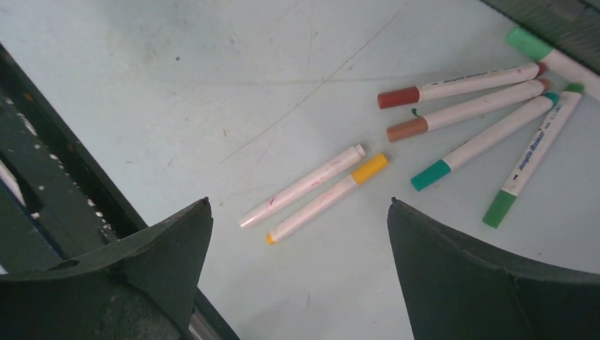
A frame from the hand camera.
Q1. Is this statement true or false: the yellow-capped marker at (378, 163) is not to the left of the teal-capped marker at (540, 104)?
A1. false

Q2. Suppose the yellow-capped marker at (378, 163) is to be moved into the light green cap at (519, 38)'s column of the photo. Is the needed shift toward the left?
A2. no

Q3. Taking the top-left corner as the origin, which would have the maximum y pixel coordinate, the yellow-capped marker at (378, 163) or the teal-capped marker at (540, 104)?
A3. the yellow-capped marker

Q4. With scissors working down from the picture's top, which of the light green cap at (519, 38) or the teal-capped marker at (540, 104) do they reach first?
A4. the light green cap

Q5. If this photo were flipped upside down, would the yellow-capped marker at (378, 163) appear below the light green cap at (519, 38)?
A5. no

